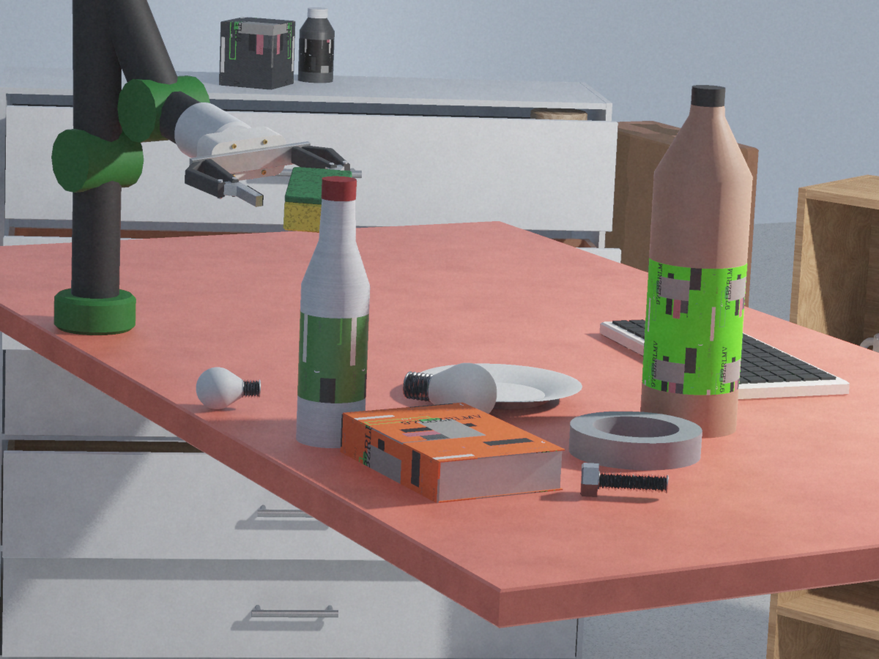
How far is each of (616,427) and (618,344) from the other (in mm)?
417

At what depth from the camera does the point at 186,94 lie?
9.363 feet

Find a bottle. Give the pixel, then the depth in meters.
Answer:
[697, 272], 2.556 meters

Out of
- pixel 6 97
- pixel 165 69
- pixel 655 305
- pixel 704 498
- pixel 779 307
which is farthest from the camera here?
pixel 779 307

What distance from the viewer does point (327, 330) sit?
8.125ft

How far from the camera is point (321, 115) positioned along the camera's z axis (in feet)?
13.04

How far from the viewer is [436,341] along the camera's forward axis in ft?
9.66

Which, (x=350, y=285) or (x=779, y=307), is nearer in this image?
(x=350, y=285)

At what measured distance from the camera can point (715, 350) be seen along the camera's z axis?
8.446 ft

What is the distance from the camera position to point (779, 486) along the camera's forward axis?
2.44 m

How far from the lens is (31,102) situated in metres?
4.28

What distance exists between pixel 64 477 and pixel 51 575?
0.17 meters

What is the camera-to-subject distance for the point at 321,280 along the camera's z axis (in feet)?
8.11

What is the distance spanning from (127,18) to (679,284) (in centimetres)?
65.2

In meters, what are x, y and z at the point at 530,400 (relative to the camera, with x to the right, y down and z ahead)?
(0.083, 0.065, 2.641)

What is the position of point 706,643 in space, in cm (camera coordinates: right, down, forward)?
(40.9, 48.2, 442.7)

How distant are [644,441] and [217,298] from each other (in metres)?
0.77

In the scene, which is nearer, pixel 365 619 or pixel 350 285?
pixel 350 285
